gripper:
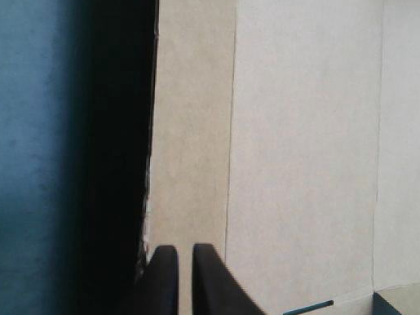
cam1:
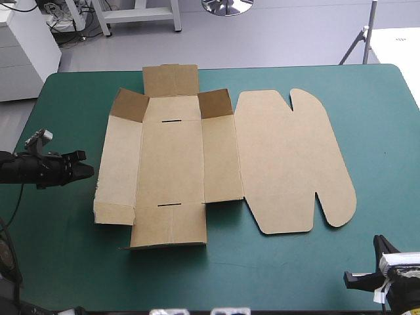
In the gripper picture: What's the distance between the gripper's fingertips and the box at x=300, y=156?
20.0 cm.
